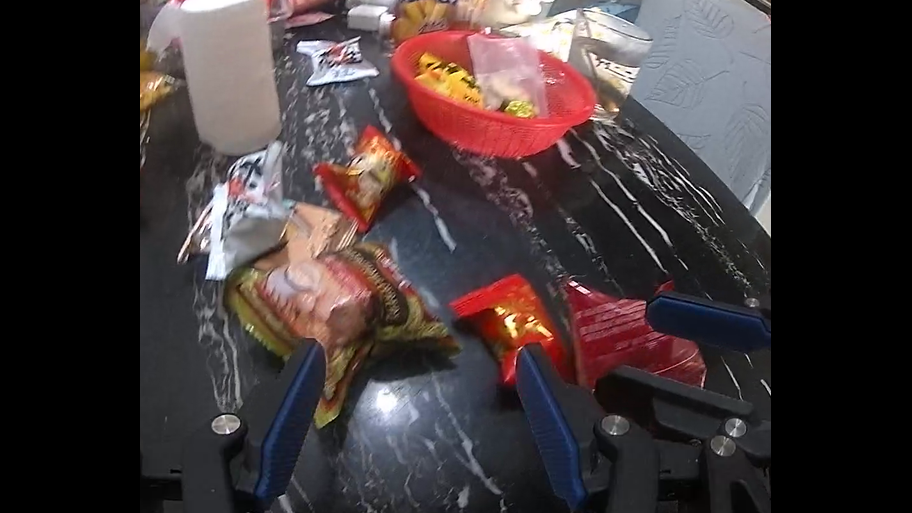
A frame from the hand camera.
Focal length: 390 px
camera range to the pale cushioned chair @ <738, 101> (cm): 51.8
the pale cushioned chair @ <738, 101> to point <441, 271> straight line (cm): 64.4
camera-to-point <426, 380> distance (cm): 19.7
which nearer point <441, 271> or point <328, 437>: point <328, 437>
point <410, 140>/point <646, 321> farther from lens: point <410, 140>
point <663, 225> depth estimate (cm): 31.0
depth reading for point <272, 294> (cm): 16.3
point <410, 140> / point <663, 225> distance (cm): 23.2
